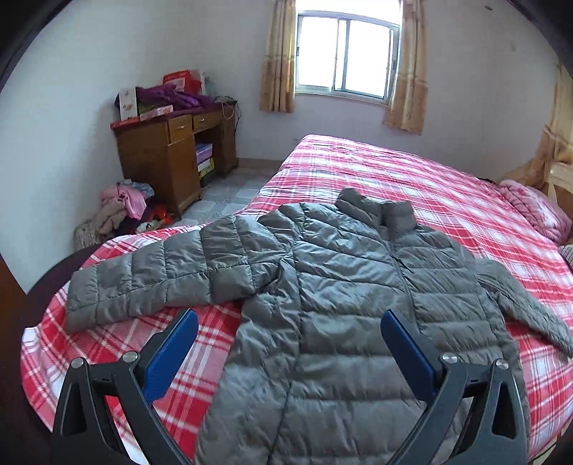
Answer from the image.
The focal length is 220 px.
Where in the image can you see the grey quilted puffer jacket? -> [351, 293]
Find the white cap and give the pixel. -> White cap not found
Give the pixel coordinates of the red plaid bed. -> [448, 186]
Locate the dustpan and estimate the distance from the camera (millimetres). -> No dustpan in this image
